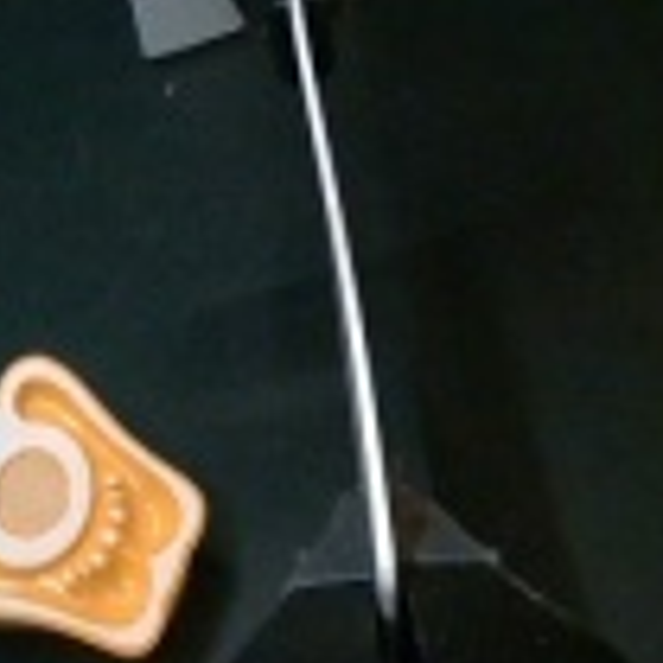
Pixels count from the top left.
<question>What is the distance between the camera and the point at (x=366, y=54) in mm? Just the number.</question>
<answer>330</answer>
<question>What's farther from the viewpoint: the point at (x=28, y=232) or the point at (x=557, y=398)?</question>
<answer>point at (x=28, y=232)</answer>
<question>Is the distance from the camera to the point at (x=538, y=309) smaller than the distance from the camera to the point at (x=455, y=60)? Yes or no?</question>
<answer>Yes.</answer>
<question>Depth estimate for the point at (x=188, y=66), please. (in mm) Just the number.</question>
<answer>342</answer>
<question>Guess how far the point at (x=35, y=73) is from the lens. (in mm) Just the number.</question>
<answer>349</answer>
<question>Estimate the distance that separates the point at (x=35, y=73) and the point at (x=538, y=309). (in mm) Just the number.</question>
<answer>187</answer>
